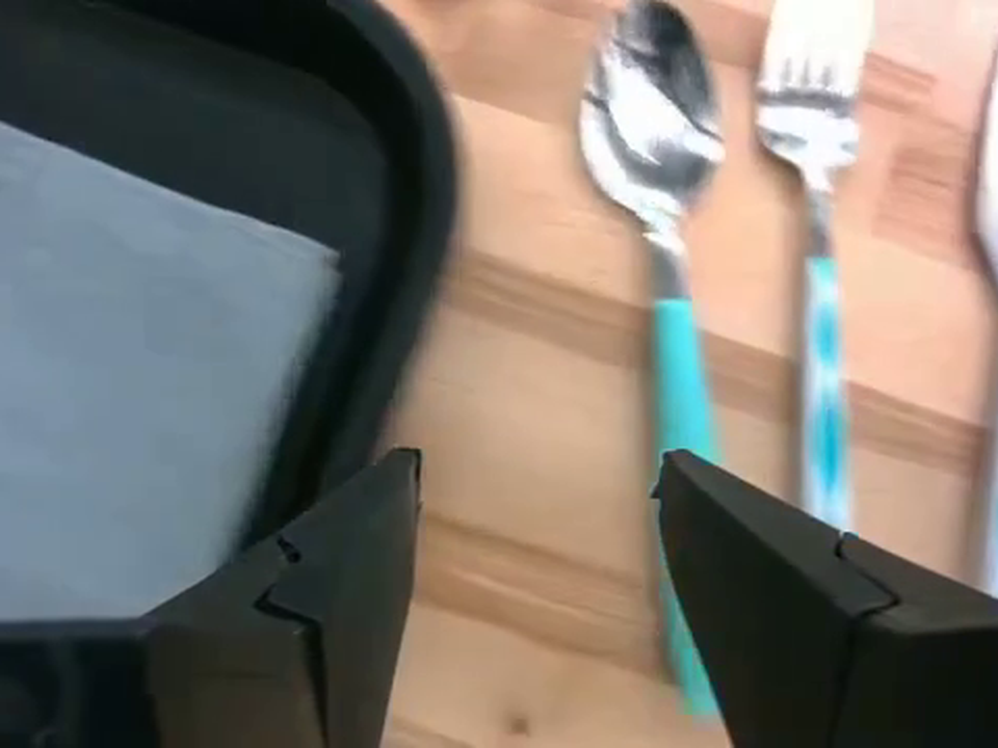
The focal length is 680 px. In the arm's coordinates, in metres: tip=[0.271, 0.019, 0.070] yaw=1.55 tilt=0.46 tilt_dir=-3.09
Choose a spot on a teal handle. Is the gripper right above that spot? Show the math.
Teal handle: pixel (685, 426)
Going straight down, the gripper lands at: (538, 470)
Error right in the image ≈ 0.039 m
Error up in the image ≈ 0.013 m
Image right, in the arm's axes = (cos(yaw), sin(yaw)) = (cos(1.55), sin(1.55)) = (0.021, 1.000)
Image up, in the arm's axes = (-sin(yaw), cos(yaw)) = (-1.000, 0.021)
Move = error right × image right + error up × image up = 0.039 × (0.021, 1.000) + 0.013 × (-1.000, 0.021) = (-0.012, 0.039) m
New position = tip + move = (0.271, 0.019) + (-0.012, 0.039) = (0.259, 0.058) m
Length of the move = √((-0.012)² + 0.039²) = 0.041 m
Lined up (within 0.02 m)? 0.041 ≥ 0.02, so no
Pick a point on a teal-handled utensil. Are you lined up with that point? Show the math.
Teal-handled utensil: pixel (651, 142)
Going straight down, the gripper lands at: (538, 470)
Error right in the image ≈ 0.032 m
Error up in the image ≈ 0.093 m
Image right, in the arm's axes = (cos(yaw), sin(yaw)) = (cos(1.55), sin(1.55)) = (0.021, 1.000)
Image up, in the arm's axes = (-sin(yaw), cos(yaw)) = (-1.000, 0.021)
Move = error right × image right + error up × image up = 0.032 × (0.021, 1.000) + 0.093 × (-1.000, 0.021) = (-0.092, 0.034) m
New position = tip + move = (0.271, 0.019) + (-0.092, 0.034) = (0.179, 0.053) m
Length of the move = √((-0.092)² + 0.034²) = 0.098 m
Lined up (within 0.02 m)? 0.098 ≥ 0.02, so no
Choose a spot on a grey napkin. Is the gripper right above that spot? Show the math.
Grey napkin: pixel (73, 314)
Going straight down, the gripper lands at: (538, 470)
Error right in the image ≈ -0.132 m
Error up in the image ≈ 0.044 m
Image right, in the arm's axes = (cos(yaw), sin(yaw)) = (cos(1.55), sin(1.55)) = (0.021, 1.000)
Image up, in the arm's axes = (-sin(yaw), cos(yaw)) = (-1.000, 0.021)
Move = error right × image right + error up × image up = -0.132 × (0.021, 1.000) + 0.044 × (-1.000, 0.021) = (-0.047, -0.131) m
New position = tip + move = (0.271, 0.019) + (-0.047, -0.131) = (0.224, -0.112) m
Length of the move = √((-0.047)² + (-0.131)²) = 0.139 m
Lined up (within 0.02 m)? 0.139 ≥ 0.02, so no
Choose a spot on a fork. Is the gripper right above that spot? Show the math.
Fork: pixel (818, 30)
Going straight down, the gripper lands at: (538, 470)
Error right in the image ≈ 0.086 m
Error up in the image ≈ 0.135 m
Image right, in the arm's axes = (cos(yaw), sin(yaw)) = (cos(1.55), sin(1.55)) = (0.021, 1.000)
Image up, in the arm's axes = (-sin(yaw), cos(yaw)) = (-1.000, 0.021)
Move = error right × image right + error up × image up = 0.086 × (0.021, 1.000) + 0.135 × (-1.000, 0.021) = (-0.133, 0.089) m
New position = tip + move = (0.271, 0.019) + (-0.133, 0.089) = (0.138, 0.108) m
Length of the move = √((-0.133)² + 0.089²) = 0.160 m
Lined up (within 0.02 m)? 0.160 ≥ 0.02, so no
